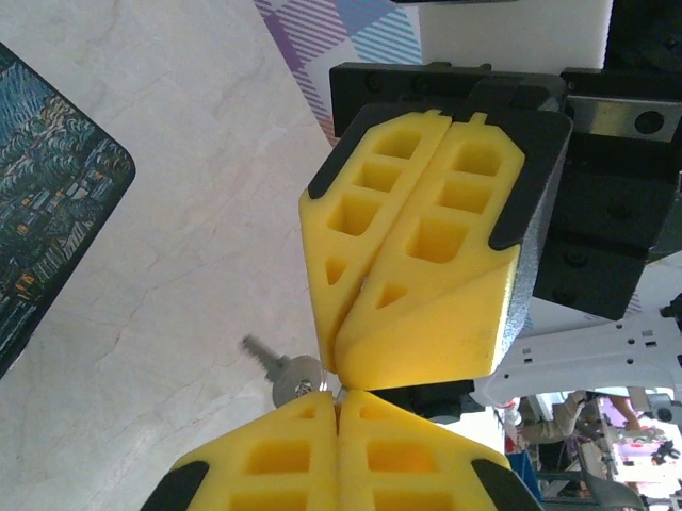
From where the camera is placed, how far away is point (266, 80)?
0.545 m

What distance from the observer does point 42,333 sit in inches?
10.18

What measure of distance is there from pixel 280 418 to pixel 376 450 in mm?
18

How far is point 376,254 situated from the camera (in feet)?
0.279

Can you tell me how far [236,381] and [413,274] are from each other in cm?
33.4

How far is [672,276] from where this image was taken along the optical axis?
1.665ft

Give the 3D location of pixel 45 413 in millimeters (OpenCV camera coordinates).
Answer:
(-175, 95, 250)

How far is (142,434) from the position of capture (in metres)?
0.294

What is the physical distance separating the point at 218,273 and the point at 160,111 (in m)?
0.158

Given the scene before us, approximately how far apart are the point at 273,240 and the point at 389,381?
39.9 cm

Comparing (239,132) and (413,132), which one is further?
(239,132)

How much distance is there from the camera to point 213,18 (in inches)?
19.06

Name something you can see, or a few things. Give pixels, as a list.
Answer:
- key (279, 373)

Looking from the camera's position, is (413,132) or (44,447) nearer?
(413,132)

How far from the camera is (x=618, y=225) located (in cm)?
11.5

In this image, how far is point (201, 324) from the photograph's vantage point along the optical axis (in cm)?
36.2

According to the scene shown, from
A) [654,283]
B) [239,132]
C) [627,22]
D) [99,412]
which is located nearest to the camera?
[627,22]

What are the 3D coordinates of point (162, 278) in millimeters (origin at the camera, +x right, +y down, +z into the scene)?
(-141, 18, 340)
